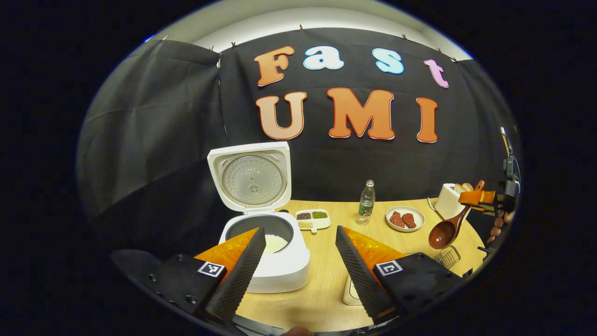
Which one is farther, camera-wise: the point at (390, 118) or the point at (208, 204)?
the point at (208, 204)
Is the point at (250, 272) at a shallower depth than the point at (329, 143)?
yes
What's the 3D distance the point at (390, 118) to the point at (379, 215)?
573 millimetres
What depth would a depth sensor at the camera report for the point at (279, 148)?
406 millimetres
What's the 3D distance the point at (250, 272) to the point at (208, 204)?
914 millimetres
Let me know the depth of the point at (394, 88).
563 millimetres
